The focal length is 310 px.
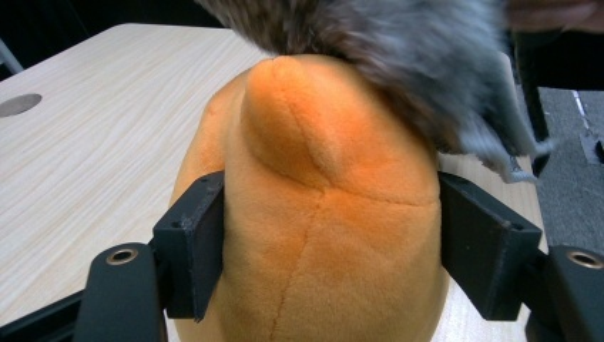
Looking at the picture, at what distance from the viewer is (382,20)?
0.265 ft

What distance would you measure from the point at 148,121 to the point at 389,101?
0.932 ft

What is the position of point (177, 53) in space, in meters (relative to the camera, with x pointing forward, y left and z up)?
(0.415, 0.167, 0.158)

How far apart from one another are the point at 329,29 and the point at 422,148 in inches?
1.51

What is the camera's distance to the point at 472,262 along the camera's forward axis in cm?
7.5

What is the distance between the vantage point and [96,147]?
279 mm

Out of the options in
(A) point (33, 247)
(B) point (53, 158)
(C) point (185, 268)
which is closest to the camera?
(C) point (185, 268)

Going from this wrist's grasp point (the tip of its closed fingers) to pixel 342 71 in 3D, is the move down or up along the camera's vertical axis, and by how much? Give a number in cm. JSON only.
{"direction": "up", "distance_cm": 3.1}

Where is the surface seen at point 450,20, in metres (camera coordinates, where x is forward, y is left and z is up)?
(0.086, -0.042, 0.042)

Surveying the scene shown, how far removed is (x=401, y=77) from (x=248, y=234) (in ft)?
0.17

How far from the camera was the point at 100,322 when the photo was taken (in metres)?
0.05

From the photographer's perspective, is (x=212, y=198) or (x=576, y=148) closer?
(x=212, y=198)

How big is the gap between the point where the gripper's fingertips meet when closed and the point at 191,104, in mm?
252

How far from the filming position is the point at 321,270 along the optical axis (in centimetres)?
7.2

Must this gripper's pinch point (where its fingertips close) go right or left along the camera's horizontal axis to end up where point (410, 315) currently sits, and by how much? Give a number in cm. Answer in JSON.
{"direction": "right", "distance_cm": 1.7}

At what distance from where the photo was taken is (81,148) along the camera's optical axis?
27.8 centimetres

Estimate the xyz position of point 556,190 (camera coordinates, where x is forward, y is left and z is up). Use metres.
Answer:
(1.002, -0.839, -0.065)

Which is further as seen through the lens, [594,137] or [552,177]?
[594,137]

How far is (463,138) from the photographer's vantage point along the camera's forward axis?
0.08 metres

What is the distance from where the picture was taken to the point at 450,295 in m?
0.16

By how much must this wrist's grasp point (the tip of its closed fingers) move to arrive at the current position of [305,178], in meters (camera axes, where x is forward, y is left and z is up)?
(-0.041, 0.010, 0.005)

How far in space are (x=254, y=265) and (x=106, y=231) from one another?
18.3cm

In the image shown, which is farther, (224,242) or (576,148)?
(576,148)

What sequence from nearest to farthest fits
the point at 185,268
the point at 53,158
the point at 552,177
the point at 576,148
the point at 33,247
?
the point at 185,268
the point at 33,247
the point at 53,158
the point at 552,177
the point at 576,148

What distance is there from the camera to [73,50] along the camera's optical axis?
0.45 m

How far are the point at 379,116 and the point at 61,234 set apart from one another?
236 mm

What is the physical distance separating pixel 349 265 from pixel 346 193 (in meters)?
0.02
